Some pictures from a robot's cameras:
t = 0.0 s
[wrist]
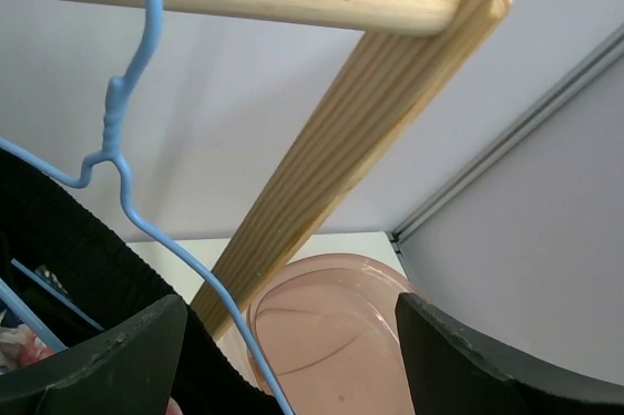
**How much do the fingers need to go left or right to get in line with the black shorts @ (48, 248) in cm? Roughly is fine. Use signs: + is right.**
-13

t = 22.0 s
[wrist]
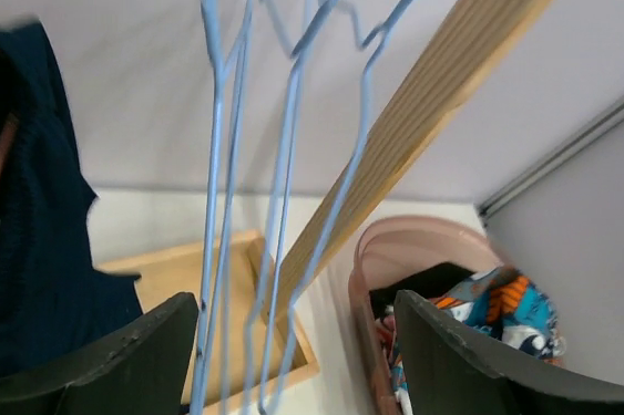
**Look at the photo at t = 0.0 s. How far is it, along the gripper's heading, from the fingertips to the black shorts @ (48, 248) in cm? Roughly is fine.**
7

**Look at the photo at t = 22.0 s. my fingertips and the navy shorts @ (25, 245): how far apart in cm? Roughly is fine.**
19

